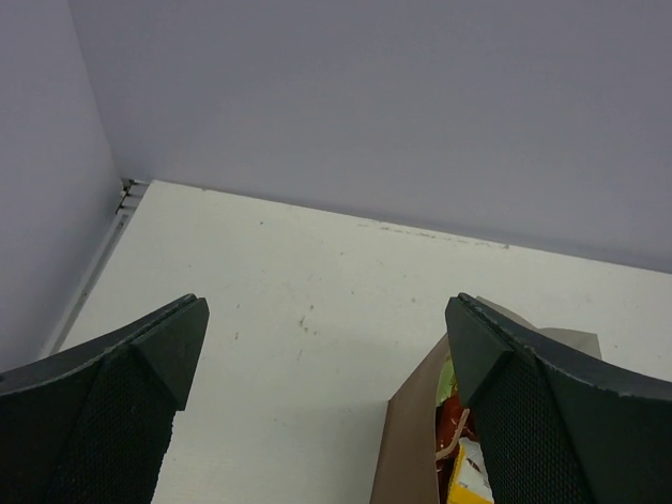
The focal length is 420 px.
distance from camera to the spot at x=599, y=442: 2.6 inches.
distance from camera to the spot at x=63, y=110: 21.7 inches.
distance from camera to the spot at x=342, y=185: 28.2 inches.
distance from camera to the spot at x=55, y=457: 3.0 inches.
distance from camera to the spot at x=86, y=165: 24.5 inches.
